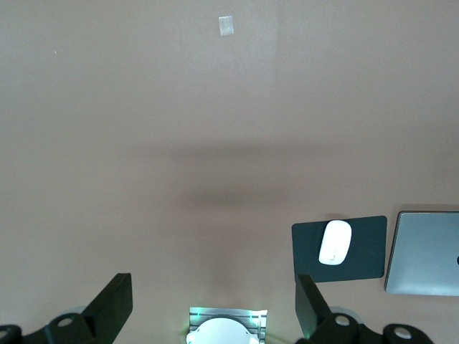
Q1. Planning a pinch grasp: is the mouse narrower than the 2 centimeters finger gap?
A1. No

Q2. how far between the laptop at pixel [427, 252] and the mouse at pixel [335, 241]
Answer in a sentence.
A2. A straight line from the laptop to the mouse would be 20.9 centimeters long.

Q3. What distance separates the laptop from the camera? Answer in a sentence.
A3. The laptop sits 60.9 centimeters from the camera.

